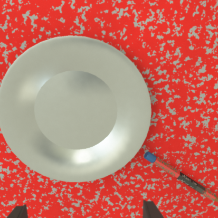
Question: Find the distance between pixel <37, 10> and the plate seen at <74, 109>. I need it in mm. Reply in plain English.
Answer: Between pixel <37, 10> and the plate seen at <74, 109>, the distance is 117 mm.

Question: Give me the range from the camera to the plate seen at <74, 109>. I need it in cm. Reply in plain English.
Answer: The plate seen at <74, 109> is at a depth of 29.4 cm.

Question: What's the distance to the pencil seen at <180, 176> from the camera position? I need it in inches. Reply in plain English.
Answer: The distance between the lens and the pencil seen at <180, 176> is 12.6 in.

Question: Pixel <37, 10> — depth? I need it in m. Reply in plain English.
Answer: From the viewpoint of this photo, pixel <37, 10> is 0.264 m away.

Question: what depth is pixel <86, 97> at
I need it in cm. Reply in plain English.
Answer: In camera coordinates, pixel <86, 97> has a depth of 29.1 cm.

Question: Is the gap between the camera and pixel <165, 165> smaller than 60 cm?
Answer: yes

